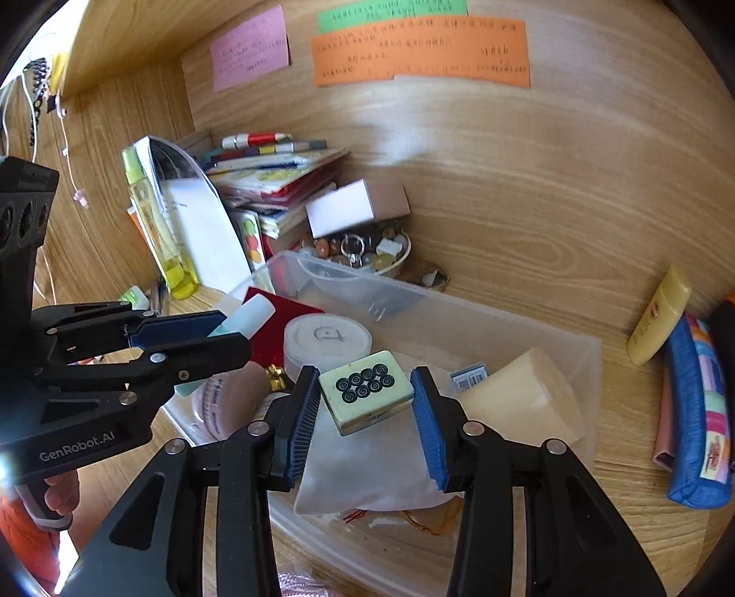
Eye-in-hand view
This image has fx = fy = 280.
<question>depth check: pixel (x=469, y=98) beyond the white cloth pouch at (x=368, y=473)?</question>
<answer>Yes.</answer>
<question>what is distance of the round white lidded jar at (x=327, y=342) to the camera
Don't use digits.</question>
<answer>Twenty centimetres.</answer>
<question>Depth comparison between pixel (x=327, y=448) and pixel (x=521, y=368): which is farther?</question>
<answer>Pixel (x=327, y=448).</answer>
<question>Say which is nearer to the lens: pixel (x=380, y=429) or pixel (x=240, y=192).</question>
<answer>Pixel (x=380, y=429).</answer>
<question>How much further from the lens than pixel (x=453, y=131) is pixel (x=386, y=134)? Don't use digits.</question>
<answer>Three centimetres.</answer>
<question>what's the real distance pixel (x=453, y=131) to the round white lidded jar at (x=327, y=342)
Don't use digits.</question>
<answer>Twenty-one centimetres.</answer>
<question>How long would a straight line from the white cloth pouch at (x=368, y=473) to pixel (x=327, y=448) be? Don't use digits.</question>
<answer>Three centimetres.</answer>
